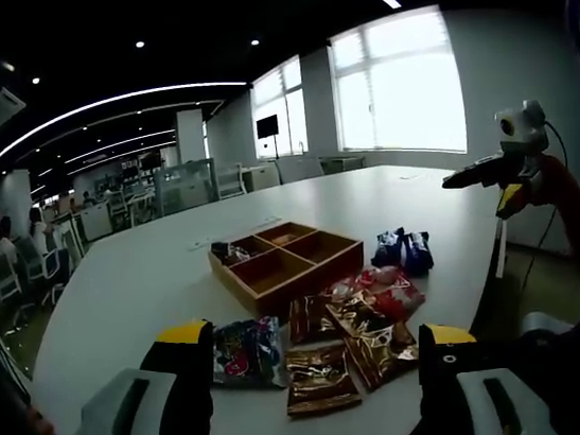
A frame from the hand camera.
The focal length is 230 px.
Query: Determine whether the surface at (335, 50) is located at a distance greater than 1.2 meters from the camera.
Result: Yes
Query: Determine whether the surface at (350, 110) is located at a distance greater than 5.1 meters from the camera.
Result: No
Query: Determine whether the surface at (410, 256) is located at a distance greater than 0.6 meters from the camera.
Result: No
